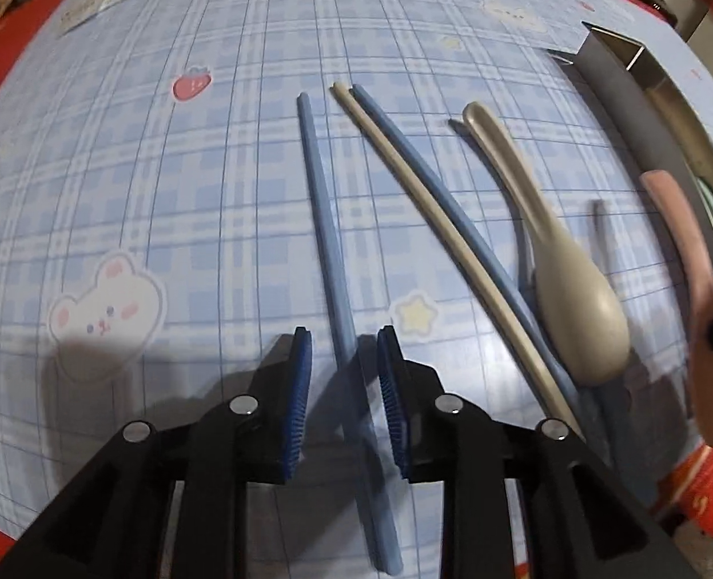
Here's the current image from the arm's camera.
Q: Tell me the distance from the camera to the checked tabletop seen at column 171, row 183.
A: 14.5cm or so.
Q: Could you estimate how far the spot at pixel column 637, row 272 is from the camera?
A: Close to 15.4cm.
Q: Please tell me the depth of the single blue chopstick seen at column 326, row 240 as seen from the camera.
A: It's about 14.4cm away.
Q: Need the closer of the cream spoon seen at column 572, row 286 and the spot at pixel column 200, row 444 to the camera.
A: Looks like the spot at pixel column 200, row 444.
